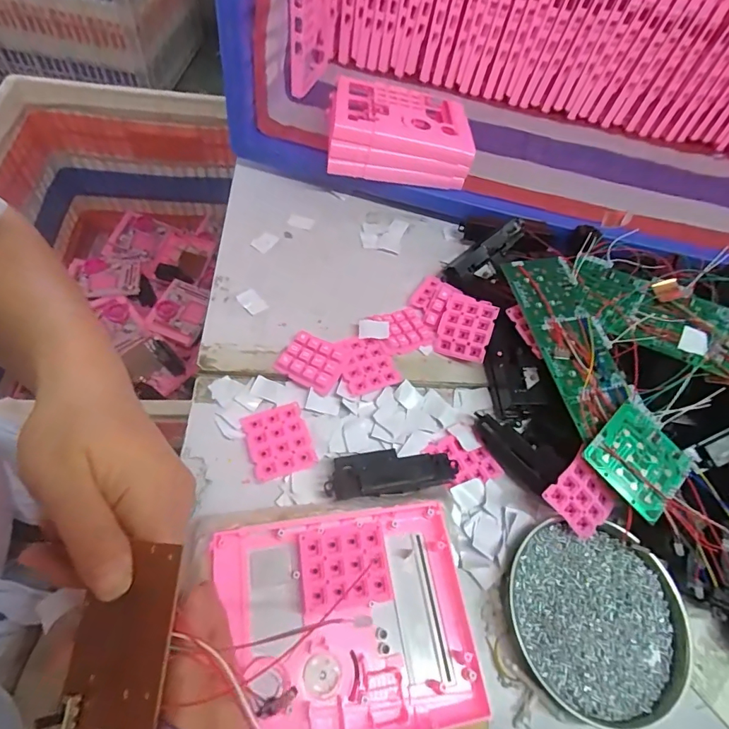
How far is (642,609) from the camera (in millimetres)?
334

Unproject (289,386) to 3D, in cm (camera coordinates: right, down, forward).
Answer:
(-7.0, 2.0, 41.0)

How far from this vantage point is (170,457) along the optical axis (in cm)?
22.8

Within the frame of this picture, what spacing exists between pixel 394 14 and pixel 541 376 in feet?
1.844

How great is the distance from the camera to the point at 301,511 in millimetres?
319

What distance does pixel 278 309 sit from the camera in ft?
1.454

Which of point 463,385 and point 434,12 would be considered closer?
point 463,385

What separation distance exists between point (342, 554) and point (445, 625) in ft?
0.276

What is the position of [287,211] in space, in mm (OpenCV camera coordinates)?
(-91, -180, 522)

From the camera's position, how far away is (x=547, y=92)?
65.6cm

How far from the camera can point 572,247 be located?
0.487m

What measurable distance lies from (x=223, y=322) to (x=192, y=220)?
1.056 meters

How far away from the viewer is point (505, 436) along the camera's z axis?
0.392 meters

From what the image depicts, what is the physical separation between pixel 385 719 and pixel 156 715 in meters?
0.169

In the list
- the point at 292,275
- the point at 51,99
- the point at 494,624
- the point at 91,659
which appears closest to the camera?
the point at 91,659

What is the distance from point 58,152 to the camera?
3.659ft

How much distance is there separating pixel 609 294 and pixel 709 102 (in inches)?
16.94

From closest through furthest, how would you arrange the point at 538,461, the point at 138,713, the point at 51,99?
the point at 138,713 → the point at 538,461 → the point at 51,99

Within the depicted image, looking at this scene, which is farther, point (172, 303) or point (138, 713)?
point (172, 303)

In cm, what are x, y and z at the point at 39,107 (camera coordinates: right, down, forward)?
(-75.5, -59.9, 103.0)

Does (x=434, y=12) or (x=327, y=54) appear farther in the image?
(x=327, y=54)

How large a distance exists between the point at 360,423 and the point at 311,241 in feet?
0.753

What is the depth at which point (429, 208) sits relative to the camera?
539 mm
